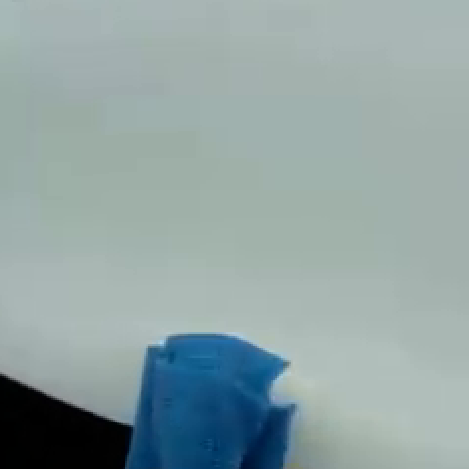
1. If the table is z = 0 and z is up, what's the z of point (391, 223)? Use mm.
0mm
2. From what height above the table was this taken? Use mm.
185mm
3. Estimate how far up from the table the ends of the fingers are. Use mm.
47mm
